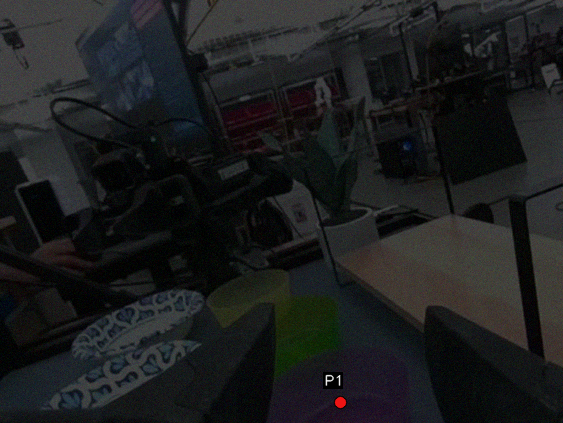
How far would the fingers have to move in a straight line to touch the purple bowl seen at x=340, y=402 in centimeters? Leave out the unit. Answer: 29.8
